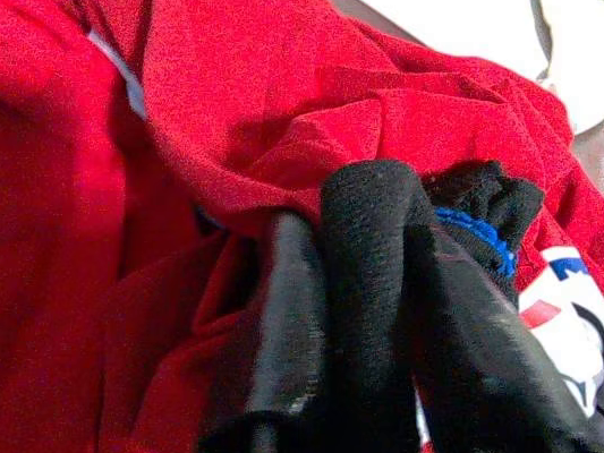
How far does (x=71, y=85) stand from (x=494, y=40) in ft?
0.859

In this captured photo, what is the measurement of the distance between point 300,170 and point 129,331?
5.8 centimetres

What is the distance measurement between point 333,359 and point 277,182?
5.9 cm

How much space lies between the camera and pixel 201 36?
0.149 metres

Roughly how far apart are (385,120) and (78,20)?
0.395 feet

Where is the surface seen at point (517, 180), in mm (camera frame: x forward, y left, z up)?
(127, -61, 13)

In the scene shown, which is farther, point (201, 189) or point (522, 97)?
point (522, 97)

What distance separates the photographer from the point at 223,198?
101mm

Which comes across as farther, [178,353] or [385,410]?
[178,353]

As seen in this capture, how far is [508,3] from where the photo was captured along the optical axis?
1.130ft

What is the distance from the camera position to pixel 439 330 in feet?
0.204

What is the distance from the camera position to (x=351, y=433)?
6.1 cm

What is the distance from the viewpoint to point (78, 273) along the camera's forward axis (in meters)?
0.147

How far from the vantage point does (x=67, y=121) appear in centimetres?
16.0

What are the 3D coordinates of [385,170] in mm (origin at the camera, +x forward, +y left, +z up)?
(82, -15, 10)

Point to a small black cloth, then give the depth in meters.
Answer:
(477, 195), 0.122 meters

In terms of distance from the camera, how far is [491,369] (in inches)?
2.19

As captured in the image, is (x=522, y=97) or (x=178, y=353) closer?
(x=178, y=353)
